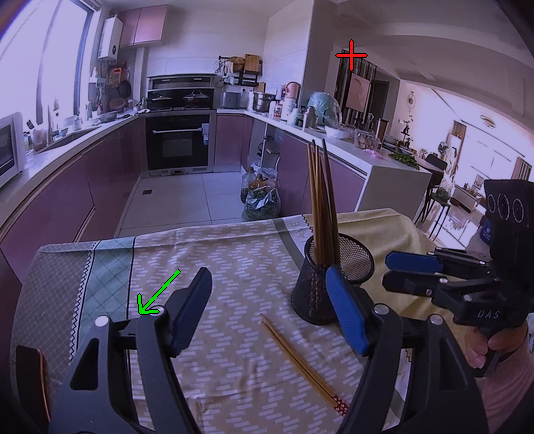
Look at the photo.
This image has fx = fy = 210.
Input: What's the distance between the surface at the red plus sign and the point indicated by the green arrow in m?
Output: 4.24 m
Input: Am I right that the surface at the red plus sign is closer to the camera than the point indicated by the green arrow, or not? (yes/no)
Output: no
